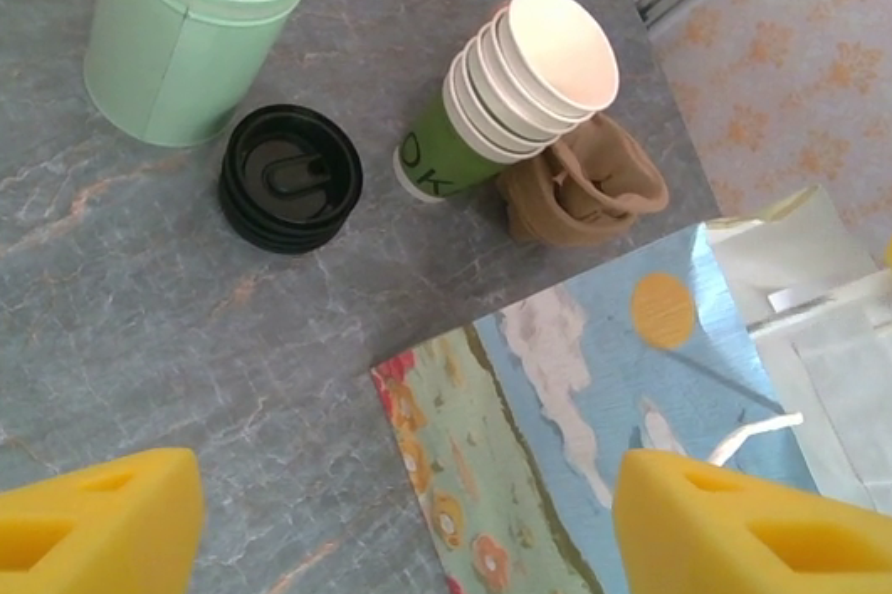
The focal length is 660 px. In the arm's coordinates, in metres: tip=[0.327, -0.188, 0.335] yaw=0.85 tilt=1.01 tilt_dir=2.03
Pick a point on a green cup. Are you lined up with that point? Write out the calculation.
Green cup: pixel (177, 52)
Going straight down, the gripper lands at: (97, 533)
Gap right in the image ≈ -0.015 m (measured parallel to the ground, though from here the point appears right of the landing spot)
Gap up in the image ≈ 0.237 m
Image right, in the arm's axes = (cos(yaw), sin(yaw)) = (cos(0.85), sin(0.85)) = (0.660, 0.751)
Image up, in the arm's axes = (-sin(yaw), cos(yaw)) = (-0.751, 0.660)
Move = gap right × image right + gap up × image up = -0.015 × (0.660, 0.751) + 0.237 × (-0.751, 0.660) = (-0.188, 0.145) m
Target = tip + move = (0.327, -0.188) + (-0.188, 0.145) = (0.139, -0.043) m
Length of the move = √((-0.188)² + 0.145²) = 0.237 m
Lined up (within 0.02 m)? 0.237 ≥ 0.02, so no
